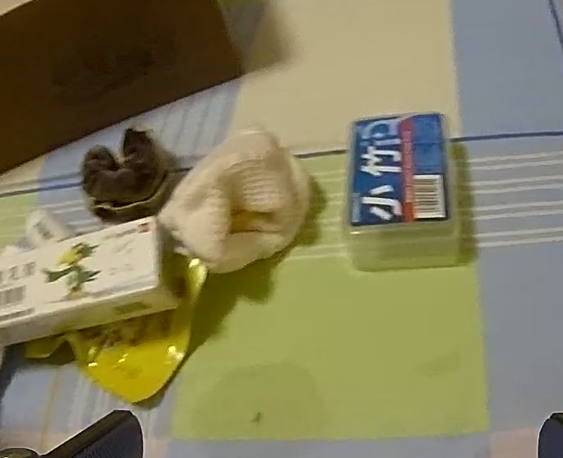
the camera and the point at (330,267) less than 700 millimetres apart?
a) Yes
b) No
a)
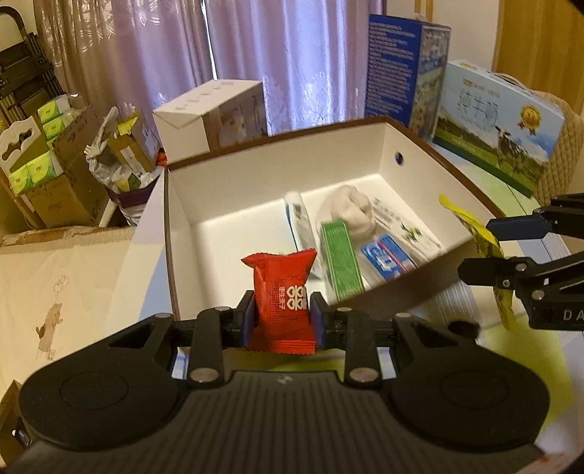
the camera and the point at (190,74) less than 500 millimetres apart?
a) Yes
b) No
b)
